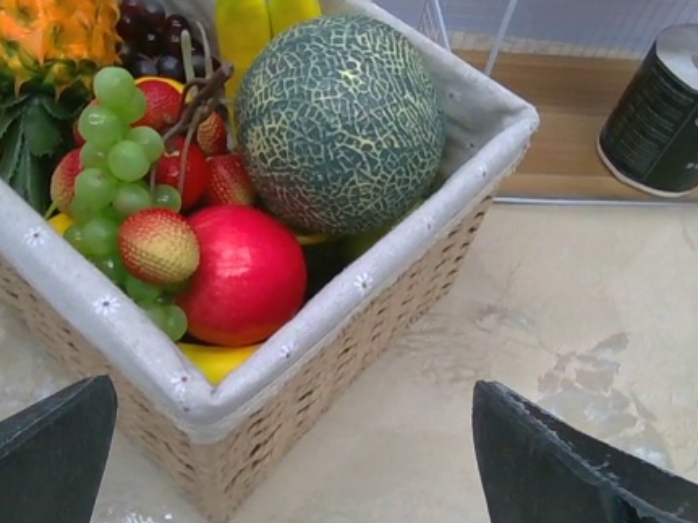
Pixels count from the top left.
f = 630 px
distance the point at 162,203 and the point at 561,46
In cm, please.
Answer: About 52.5 cm
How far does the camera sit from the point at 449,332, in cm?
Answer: About 47.3 cm
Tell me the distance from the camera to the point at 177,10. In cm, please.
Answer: About 50.1 cm
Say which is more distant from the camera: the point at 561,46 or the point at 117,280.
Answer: The point at 561,46
